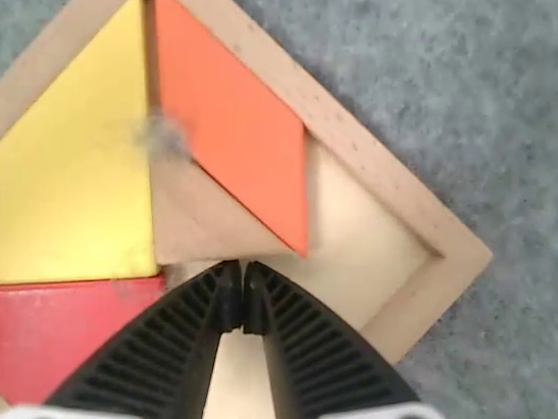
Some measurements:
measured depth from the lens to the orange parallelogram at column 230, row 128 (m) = 0.115
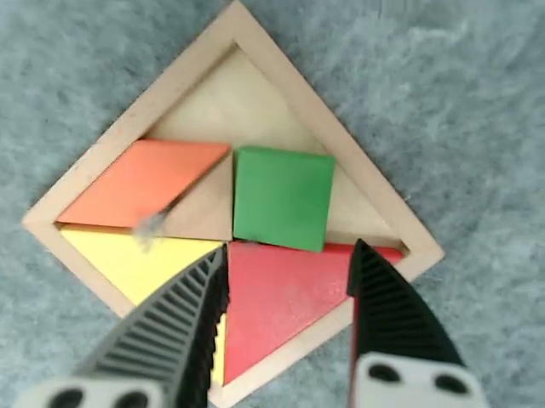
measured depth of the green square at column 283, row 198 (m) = 0.147
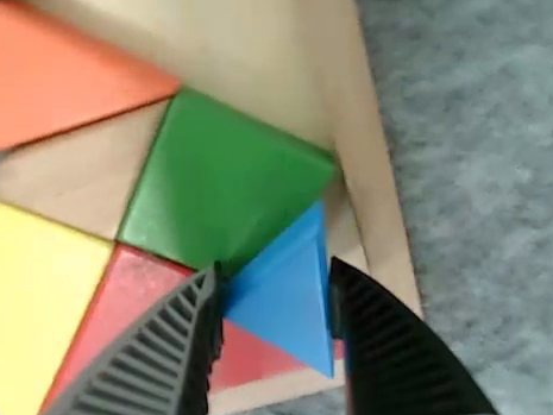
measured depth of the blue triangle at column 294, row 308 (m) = 0.109
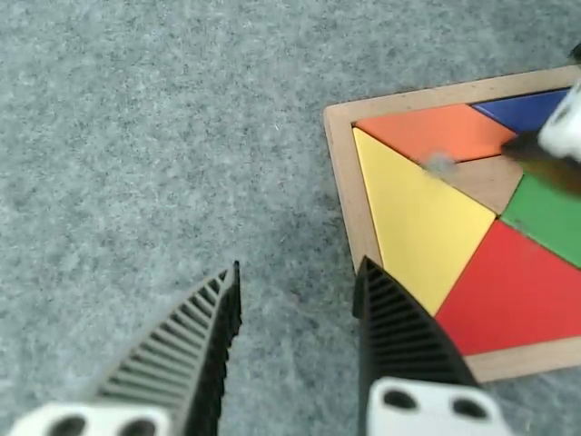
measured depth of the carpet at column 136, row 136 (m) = 0.192
